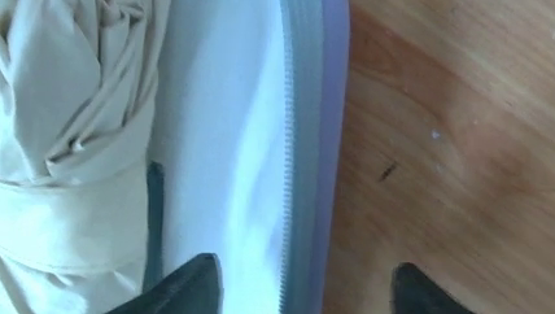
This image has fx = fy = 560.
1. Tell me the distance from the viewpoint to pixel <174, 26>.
Approx. 15.9 centimeters
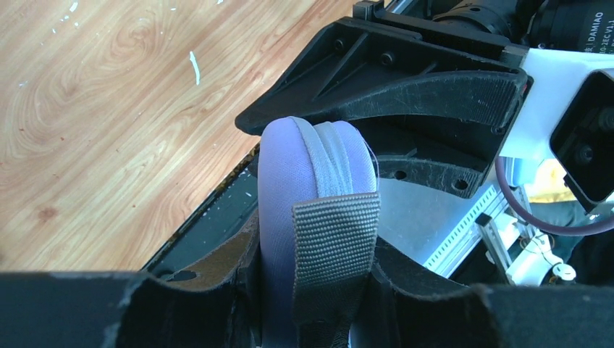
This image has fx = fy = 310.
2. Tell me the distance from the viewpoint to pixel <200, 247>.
Approx. 40.5 centimeters
